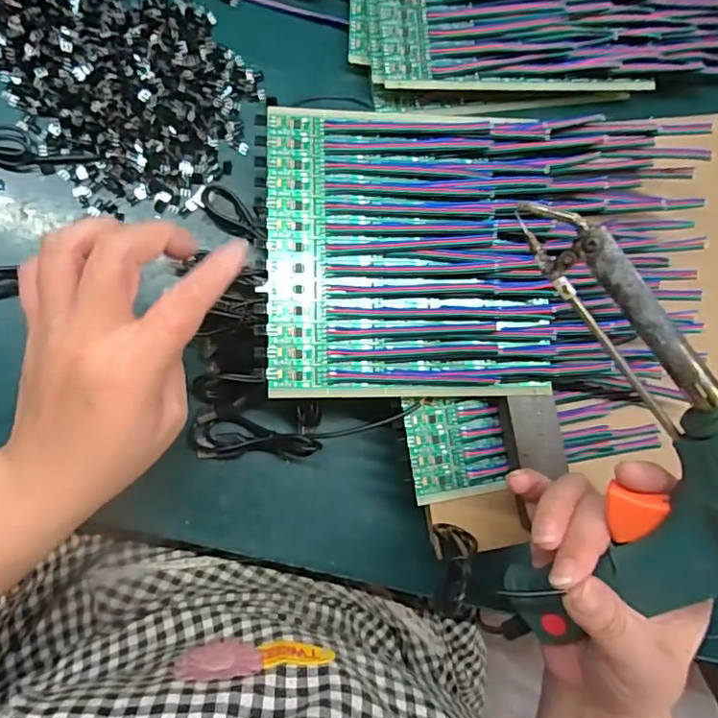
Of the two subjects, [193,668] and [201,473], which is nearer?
[193,668]

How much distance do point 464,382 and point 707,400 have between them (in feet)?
0.41

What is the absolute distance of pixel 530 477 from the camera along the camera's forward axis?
29.1 centimetres

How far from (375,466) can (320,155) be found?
0.639 ft

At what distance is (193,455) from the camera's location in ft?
1.11

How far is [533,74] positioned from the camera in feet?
1.28

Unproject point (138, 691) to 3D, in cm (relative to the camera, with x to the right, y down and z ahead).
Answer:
(-9.1, 13.8, 22.8)

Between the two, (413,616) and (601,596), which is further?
(413,616)

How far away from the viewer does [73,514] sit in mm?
266

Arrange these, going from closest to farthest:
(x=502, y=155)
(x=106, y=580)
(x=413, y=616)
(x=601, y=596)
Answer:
1. (x=601, y=596)
2. (x=502, y=155)
3. (x=106, y=580)
4. (x=413, y=616)

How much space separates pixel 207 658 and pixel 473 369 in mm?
202

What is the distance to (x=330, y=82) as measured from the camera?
38.5 centimetres

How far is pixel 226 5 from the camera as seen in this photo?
378 mm

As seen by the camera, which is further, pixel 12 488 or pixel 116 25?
pixel 116 25

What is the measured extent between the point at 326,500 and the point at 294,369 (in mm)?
97

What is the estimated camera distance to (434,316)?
32.3 centimetres

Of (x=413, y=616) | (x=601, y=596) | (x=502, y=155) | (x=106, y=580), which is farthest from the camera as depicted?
(x=413, y=616)

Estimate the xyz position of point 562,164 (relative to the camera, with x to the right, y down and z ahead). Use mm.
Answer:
(119, -114, 334)

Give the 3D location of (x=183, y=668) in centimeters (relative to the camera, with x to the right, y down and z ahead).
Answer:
(-7.9, 13.9, 24.9)

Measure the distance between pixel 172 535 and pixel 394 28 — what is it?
1.162 feet

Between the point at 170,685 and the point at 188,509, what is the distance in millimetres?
117

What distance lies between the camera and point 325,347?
0.31m

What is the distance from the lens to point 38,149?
0.34 meters
